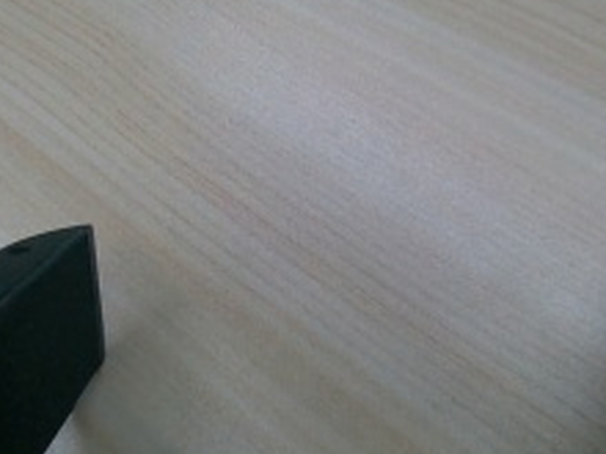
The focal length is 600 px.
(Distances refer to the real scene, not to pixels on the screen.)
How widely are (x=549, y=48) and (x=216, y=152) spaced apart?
2.85 inches

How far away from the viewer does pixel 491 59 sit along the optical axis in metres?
0.121

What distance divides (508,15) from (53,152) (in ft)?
0.320

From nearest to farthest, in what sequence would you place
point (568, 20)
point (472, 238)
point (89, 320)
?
point (89, 320)
point (472, 238)
point (568, 20)

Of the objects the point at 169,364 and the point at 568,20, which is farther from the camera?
the point at 568,20

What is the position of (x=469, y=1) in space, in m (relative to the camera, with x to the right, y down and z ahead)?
(0.037, -0.050, 0.128)

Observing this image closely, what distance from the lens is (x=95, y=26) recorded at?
0.422ft

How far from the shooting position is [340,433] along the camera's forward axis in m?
0.092

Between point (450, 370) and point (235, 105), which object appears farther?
point (235, 105)

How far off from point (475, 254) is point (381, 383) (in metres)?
0.028

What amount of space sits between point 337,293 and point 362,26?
0.196 ft

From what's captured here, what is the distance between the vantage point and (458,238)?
104 mm

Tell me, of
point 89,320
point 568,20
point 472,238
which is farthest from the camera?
point 568,20

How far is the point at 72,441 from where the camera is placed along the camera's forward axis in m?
0.094

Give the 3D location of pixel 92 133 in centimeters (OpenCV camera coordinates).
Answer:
(-4.1, -1.8, 11.7)

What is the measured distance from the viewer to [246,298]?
102 mm

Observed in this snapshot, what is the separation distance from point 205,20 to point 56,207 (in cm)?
5.1

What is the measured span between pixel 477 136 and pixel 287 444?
0.065 metres

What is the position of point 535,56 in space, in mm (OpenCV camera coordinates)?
(48, -35, 121)

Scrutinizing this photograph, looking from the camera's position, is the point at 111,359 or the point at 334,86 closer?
the point at 111,359

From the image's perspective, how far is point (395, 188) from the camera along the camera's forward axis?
0.109 m

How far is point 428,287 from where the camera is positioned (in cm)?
10.1

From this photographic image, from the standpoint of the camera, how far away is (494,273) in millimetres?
101
